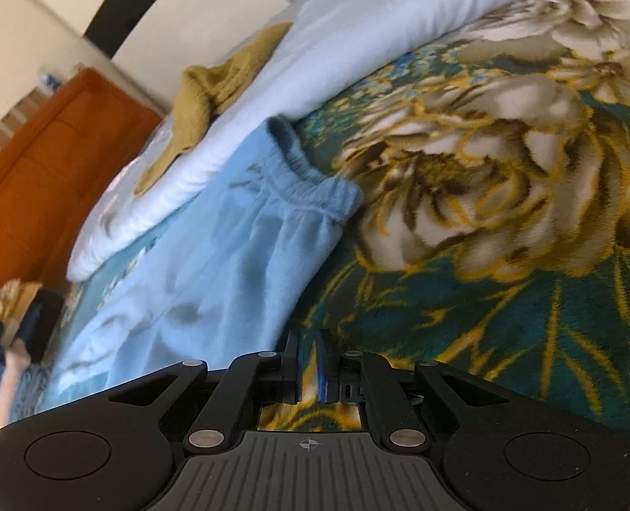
the pale pillow at [321, 51] z distance from camera (centimeters): 31
pixel [450, 95]-to-pixel [61, 195] depth gap (centimeters): 92
pixel [85, 215] distance from viewpoint (centimeters): 122
distance from camera to pixel [145, 61] (centimeters): 160
pixel [131, 127] vs pixel [558, 98] nearer: pixel [558, 98]
